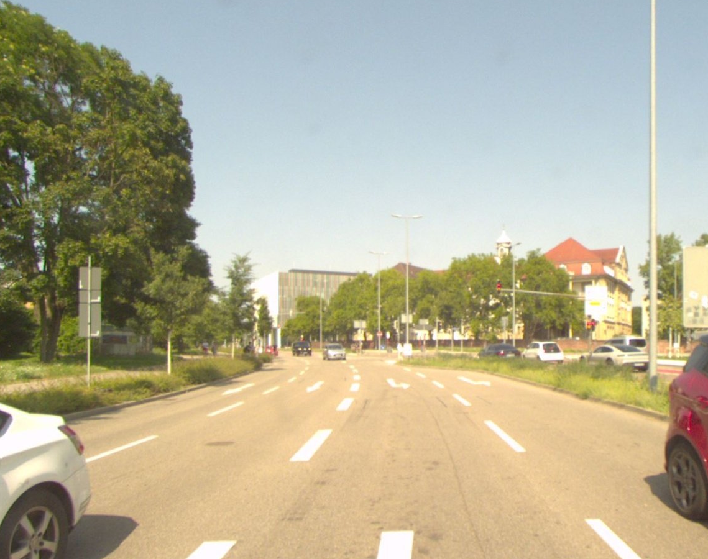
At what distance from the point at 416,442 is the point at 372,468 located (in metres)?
1.95

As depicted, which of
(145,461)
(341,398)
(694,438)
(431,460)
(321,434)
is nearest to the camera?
(694,438)

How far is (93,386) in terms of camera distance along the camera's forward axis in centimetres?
1715

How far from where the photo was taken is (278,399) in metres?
17.7

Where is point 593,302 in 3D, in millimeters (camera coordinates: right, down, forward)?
(19857, 1918, 44590)

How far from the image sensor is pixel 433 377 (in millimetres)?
25271

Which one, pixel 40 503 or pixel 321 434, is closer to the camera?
pixel 40 503

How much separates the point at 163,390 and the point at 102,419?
5134 mm

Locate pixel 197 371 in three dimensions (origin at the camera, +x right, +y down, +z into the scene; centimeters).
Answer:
(-636, 396, 2418)

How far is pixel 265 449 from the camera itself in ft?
30.3

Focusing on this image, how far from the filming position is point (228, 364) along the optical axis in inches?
1146

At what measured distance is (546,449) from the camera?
8010 millimetres

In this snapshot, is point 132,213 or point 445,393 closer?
point 445,393

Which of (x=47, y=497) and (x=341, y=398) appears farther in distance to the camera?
(x=341, y=398)

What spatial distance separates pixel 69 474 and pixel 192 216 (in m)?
31.2

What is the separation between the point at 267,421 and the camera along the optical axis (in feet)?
41.6

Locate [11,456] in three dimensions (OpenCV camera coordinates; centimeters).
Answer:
(-216, 115, 379)

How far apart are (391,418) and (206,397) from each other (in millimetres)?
8908

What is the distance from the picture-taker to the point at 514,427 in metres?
10.2

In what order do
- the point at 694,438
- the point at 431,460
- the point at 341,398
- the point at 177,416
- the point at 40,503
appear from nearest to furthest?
the point at 40,503 → the point at 694,438 → the point at 431,460 → the point at 177,416 → the point at 341,398

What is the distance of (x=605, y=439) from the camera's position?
8503 millimetres

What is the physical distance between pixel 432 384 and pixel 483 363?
7394mm

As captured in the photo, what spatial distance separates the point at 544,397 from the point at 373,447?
8.40m
